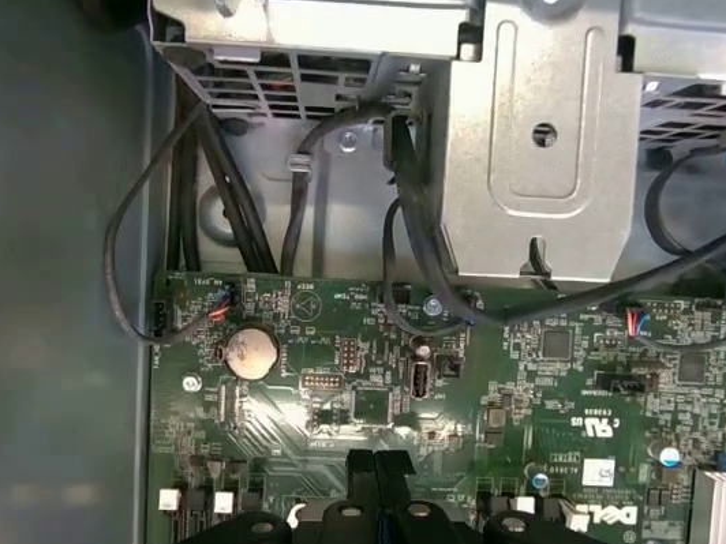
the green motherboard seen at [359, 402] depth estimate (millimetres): 222
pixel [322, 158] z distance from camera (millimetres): 228
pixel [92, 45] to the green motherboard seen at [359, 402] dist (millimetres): 159
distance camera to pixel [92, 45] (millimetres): 155
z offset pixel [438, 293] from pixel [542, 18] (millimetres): 26
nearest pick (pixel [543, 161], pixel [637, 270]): pixel [543, 161]
